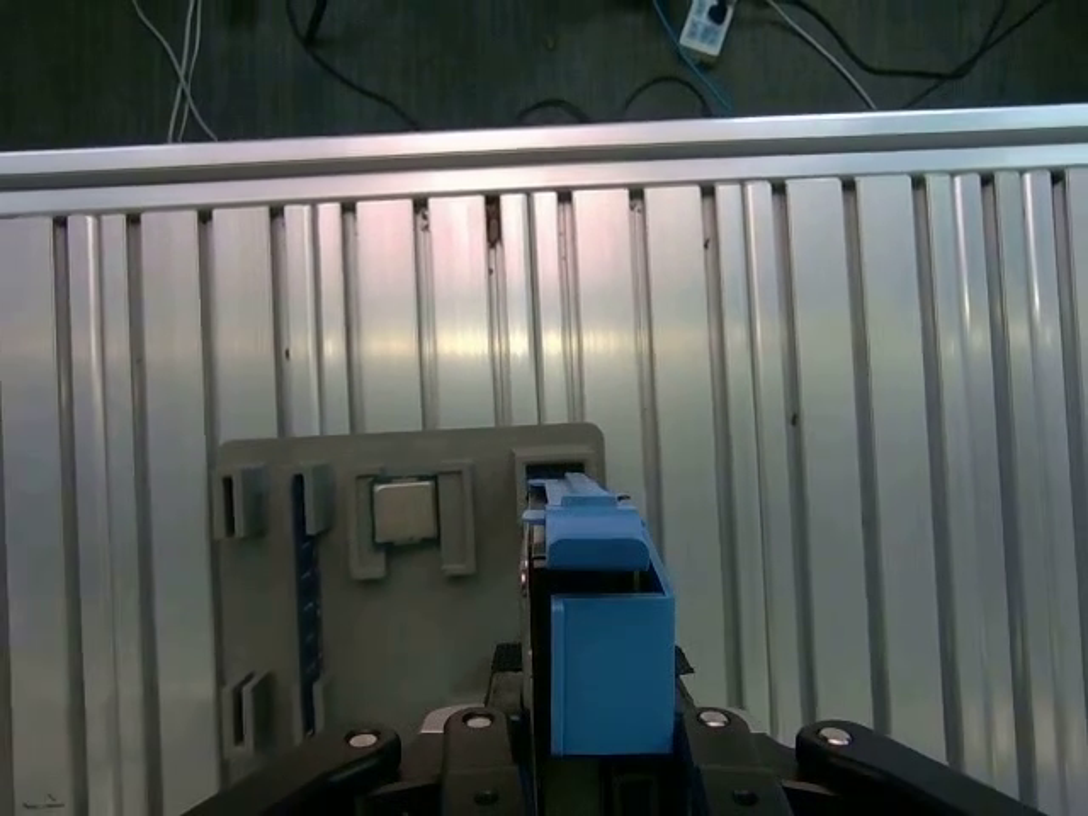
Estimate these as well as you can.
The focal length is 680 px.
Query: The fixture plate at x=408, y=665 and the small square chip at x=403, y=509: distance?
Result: 8.5 centimetres
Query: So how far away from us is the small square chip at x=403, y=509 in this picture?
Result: 35.1 centimetres
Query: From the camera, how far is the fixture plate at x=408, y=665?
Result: 35.8 centimetres
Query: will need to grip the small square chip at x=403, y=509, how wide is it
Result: 3.2 centimetres
